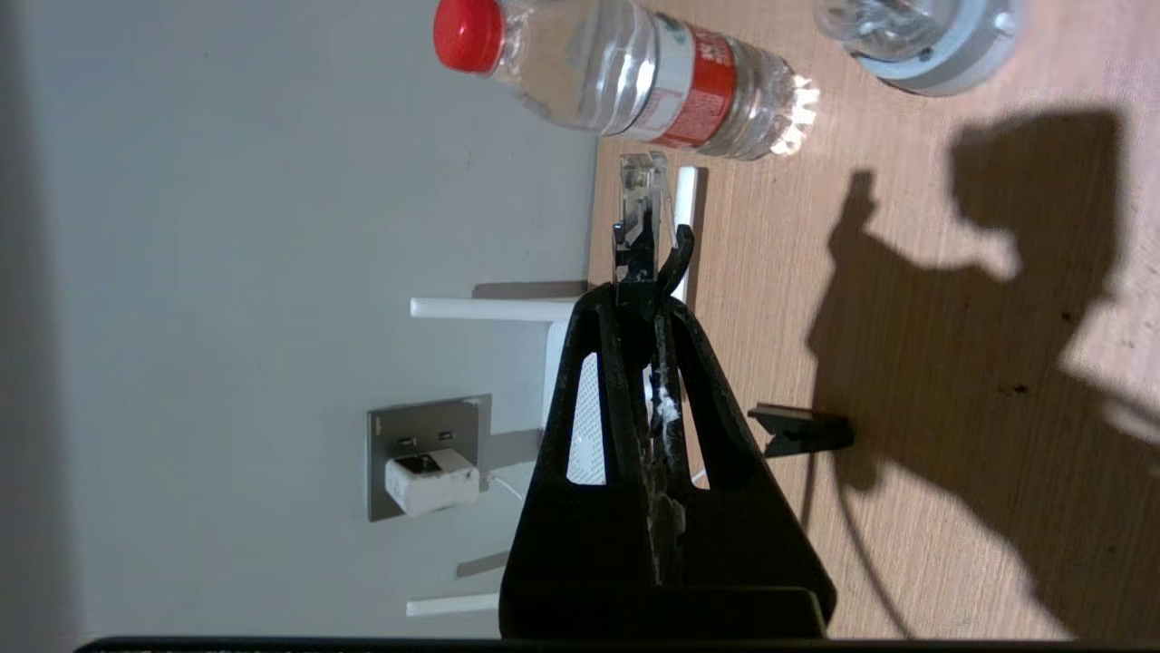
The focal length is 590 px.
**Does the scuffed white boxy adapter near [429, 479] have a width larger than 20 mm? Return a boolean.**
True

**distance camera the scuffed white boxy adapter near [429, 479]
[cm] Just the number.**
45.7

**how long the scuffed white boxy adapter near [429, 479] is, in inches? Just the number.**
2.8

